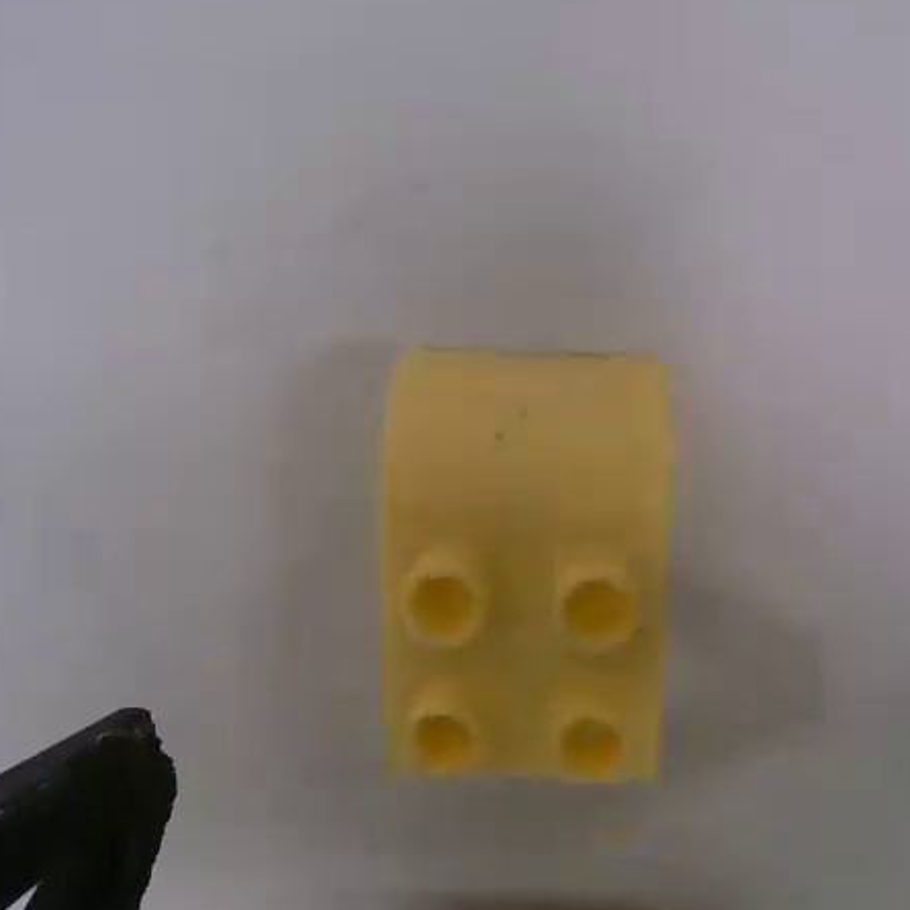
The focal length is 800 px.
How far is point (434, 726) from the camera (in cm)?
9.1
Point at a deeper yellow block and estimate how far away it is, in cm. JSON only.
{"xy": [524, 463], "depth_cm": 8.3}
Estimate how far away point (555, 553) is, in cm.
8.4
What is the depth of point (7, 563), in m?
0.108
